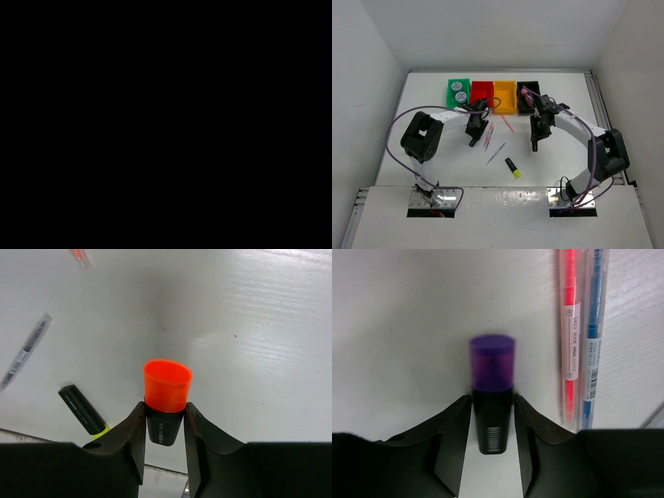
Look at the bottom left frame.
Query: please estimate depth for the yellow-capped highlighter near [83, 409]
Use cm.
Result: 25.5 centimeters
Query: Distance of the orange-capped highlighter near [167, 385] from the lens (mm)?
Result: 114 millimeters
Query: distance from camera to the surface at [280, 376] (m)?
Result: 0.193 meters
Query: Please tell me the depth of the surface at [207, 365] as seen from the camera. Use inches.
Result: 7.9 inches
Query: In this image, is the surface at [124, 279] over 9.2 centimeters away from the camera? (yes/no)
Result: yes
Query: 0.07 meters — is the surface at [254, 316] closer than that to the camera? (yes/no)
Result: no
